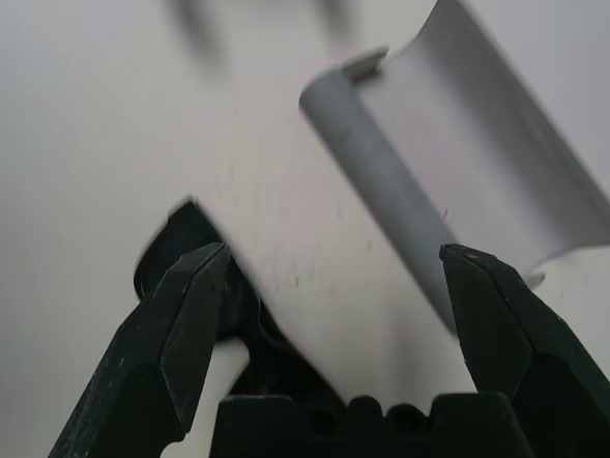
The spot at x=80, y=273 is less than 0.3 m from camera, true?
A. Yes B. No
A
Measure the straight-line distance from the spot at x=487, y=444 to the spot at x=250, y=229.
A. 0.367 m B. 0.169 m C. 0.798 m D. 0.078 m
B
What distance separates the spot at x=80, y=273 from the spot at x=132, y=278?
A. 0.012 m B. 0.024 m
B
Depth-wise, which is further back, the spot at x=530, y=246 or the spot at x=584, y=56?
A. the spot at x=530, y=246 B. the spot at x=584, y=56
B
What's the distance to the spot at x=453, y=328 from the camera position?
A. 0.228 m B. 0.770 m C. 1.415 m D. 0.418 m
A
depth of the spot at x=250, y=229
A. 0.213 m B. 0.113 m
A
